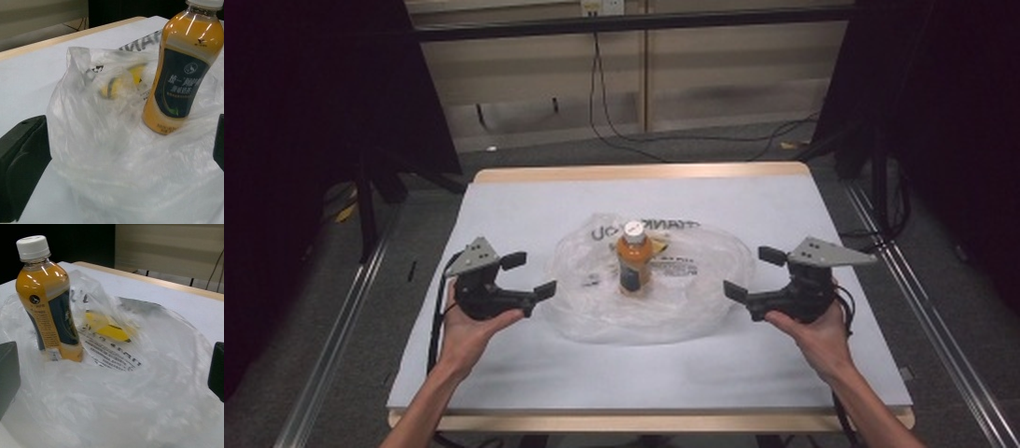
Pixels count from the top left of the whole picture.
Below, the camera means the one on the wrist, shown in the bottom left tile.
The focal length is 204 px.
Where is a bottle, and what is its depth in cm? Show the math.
Location: (49, 303)
Endpoints: (33, 236), (56, 358)
Apparent span = √((56 - 33)² + (358 - 236)²) = 124 px
Physical span ≈ 14.3 cm
Depth = focal length · physical span / apparent span = 204 · 14.3 / 124 = 23.5 cm
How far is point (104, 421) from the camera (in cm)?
21.2
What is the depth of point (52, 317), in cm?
22.9
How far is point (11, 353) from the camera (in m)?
0.085
